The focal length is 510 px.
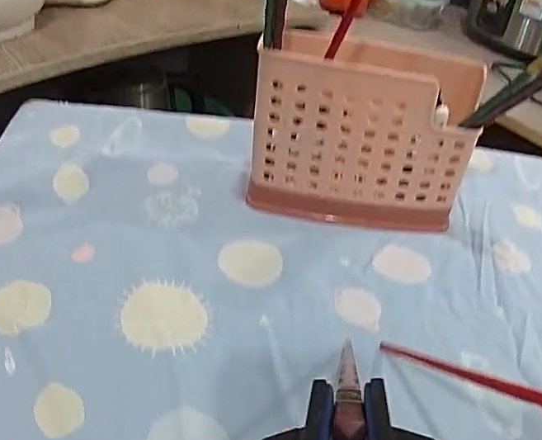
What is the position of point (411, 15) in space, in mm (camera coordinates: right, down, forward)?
(263, -409, 919)

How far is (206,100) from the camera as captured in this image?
3.280 ft

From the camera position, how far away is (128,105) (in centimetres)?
83.1

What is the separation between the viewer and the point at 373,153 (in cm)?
40.4

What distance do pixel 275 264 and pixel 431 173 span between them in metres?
0.152

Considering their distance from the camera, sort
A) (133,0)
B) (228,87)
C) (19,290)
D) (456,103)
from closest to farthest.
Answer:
(19,290)
(456,103)
(133,0)
(228,87)

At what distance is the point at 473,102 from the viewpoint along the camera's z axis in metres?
0.414

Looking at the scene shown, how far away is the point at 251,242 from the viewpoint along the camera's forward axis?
41.4 centimetres

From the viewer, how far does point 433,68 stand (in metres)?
0.412

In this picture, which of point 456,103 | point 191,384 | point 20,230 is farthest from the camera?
point 456,103

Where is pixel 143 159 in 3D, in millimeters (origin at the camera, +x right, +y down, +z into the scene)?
(-126, -60, 488)

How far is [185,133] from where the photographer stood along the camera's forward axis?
0.525 meters

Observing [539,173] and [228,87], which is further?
[228,87]

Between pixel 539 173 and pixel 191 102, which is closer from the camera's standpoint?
pixel 539 173

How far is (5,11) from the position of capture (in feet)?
1.878

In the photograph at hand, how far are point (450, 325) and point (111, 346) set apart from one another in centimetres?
24.2

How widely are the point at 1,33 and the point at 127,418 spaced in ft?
1.875

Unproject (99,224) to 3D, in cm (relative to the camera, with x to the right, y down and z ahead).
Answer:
(-14.5, 0.2, 41.0)

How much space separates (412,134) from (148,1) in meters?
0.602

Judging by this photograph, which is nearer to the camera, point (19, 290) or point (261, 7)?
point (19, 290)

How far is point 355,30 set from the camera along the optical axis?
86.5 centimetres

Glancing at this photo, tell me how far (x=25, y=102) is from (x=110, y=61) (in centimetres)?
12.2

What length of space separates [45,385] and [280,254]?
206mm
